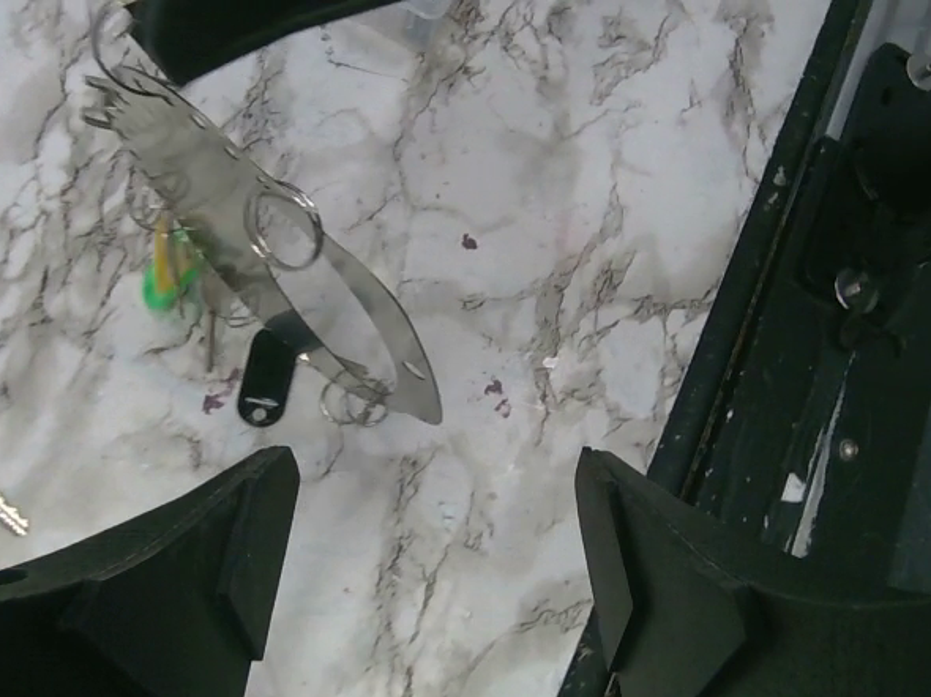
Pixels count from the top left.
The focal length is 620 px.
In standard image coordinates, is the x value of the black-tagged key at 264,390 less than half the image width?
a: no
b: yes
b

If I flick the black-tagged key at 264,390 sideways toward whichever left-or-right border of the image is closest, does it go right or left?
a: left
b: right
a

